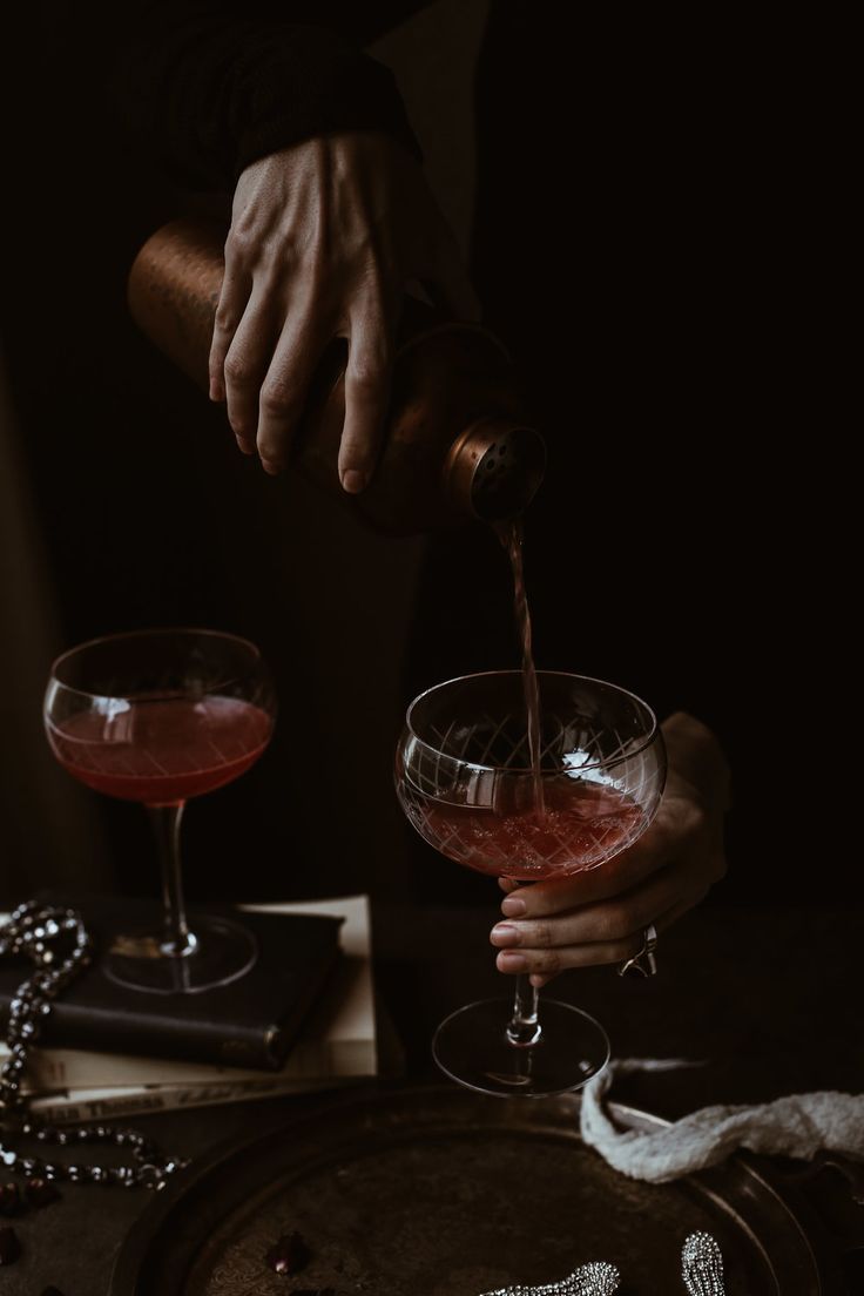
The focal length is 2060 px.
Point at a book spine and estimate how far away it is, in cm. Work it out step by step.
Pixel: (164, 1099)
Opposite edges: (33, 1109), (343, 1084)
Size in the image = √((343 − 33)² + (1109 − 1084)²) = 311 px
Real size ≈ 12.0 cm
Depth = focal length × real size / size in the image = 2060 × 12.0 / 311 = 79.5 cm
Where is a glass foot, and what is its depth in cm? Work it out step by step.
Pixel: (520, 1064)
Opposite edges: (433, 1047), (609, 1051)
Size in the image = √((609 − 433)² + (1051 − 1047)²) = 176 px
Real size ≈ 6.7 cm
Depth = focal length × real size / size in the image = 2060 × 6.7 / 176 = 78.4 cm
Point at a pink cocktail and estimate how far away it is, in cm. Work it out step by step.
Pixel: (163, 763)
Opposite edges: (150, 632), (187, 992)
Size in the image = √((187 − 150)² + (992 − 632)²) = 362 px
Real size ≈ 14.8 cm
Depth = focal length × real size / size in the image = 2060 × 14.8 / 362 = 84.2 cm
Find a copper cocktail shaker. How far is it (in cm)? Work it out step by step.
Pixel: (427, 399)
Opposite edges: (133, 267), (537, 485)
Size in the image = √((537 − 133)² + (485 − 267)²) = 459 px
Real size ≈ 16.0 cm
Depth = focal length × real size / size in the image = 2060 × 16.0 / 459 = 71.8 cm
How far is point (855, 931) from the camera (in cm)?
89.3
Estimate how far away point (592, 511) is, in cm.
104.9
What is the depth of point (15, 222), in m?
1.10
